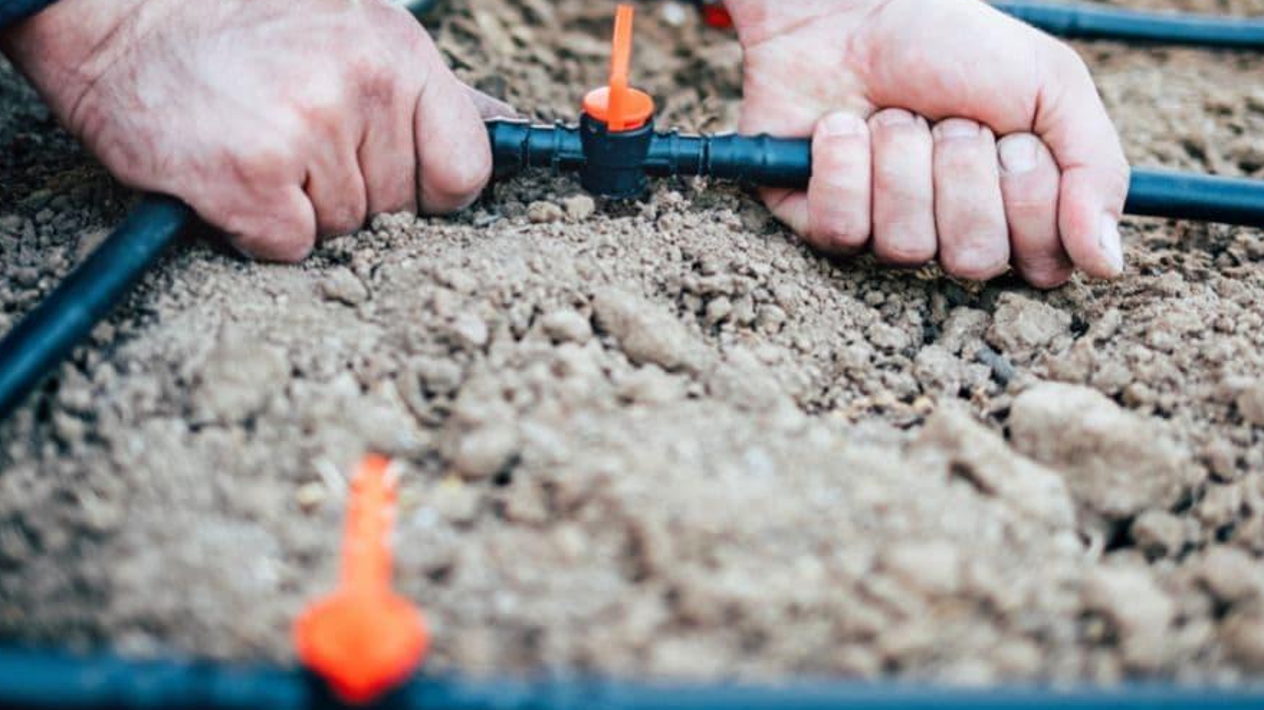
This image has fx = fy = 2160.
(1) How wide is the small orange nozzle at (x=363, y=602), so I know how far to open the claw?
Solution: Maybe 0.031 m.
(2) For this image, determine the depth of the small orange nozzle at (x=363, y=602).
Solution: About 0.556 m.
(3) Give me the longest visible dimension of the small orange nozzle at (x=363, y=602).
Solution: My estimate is 0.064 m.
